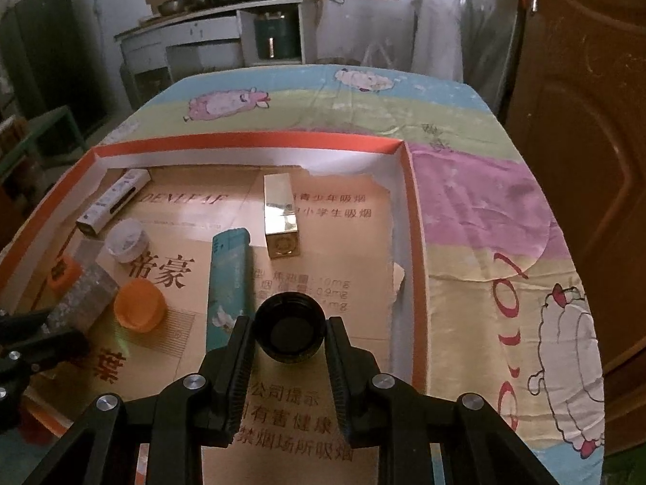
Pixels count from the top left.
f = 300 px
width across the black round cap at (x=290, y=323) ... 0.031 m
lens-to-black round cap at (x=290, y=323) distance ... 0.126 m
